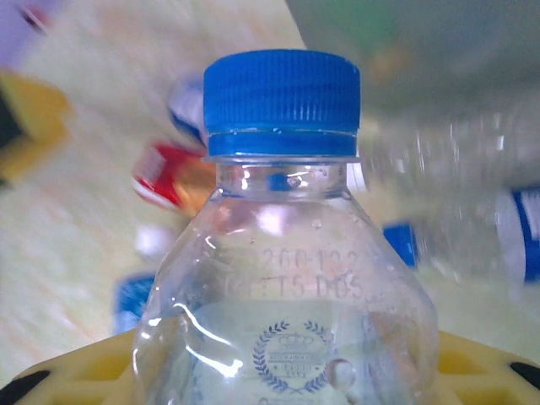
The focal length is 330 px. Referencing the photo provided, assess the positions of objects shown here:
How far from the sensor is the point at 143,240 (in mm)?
322

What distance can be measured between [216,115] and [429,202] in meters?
0.212

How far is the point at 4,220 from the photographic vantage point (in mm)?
409

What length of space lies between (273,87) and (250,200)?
0.090 ft

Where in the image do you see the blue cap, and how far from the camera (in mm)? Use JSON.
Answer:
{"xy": [280, 94], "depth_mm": 66}

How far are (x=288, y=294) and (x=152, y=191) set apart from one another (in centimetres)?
22.1

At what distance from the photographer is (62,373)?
0.063 meters

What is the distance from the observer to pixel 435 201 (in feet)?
0.781

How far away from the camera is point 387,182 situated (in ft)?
0.836

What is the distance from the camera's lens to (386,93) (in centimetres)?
23.0

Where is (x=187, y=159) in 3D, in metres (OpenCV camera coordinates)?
(-0.067, -0.035, 0.259)

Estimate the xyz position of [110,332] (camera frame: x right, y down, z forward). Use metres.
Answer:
(-0.150, 0.120, 0.303)

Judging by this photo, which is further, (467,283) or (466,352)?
(467,283)

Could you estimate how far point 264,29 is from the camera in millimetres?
356

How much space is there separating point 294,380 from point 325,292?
18mm

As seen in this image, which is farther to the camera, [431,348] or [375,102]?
[375,102]

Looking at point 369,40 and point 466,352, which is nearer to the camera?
point 466,352

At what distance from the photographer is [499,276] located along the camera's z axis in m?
0.210

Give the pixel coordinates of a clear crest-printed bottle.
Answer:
(283, 254)
